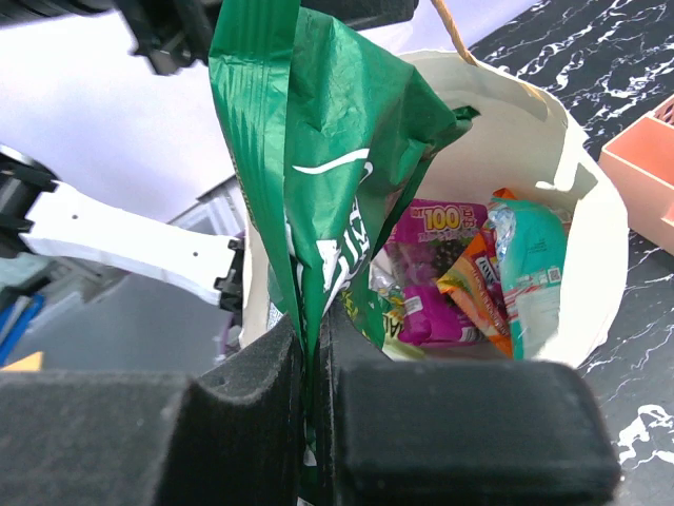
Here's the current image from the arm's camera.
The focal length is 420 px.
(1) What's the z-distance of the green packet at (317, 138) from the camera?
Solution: 10.4 centimetres
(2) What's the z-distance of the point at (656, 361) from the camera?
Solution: 39.4 centimetres
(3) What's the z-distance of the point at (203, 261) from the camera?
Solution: 42.2 centimetres
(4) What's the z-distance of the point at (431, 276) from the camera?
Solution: 39.5 centimetres
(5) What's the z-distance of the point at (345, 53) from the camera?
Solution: 10.6 centimetres
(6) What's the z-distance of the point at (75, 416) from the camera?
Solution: 3.1 centimetres
